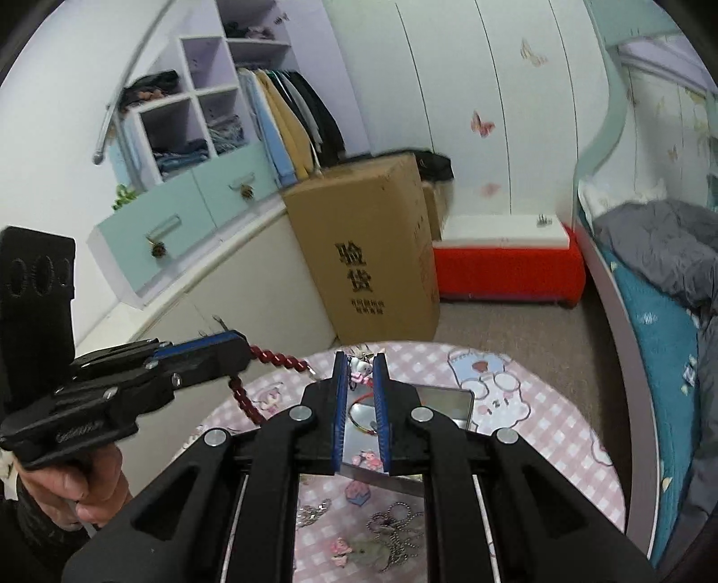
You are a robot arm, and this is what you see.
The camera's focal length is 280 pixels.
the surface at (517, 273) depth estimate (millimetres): 1135
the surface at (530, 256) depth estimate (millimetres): 1057
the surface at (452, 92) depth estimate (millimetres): 1038
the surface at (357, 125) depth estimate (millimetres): 1264
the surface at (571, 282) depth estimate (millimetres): 1032
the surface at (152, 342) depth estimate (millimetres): 139
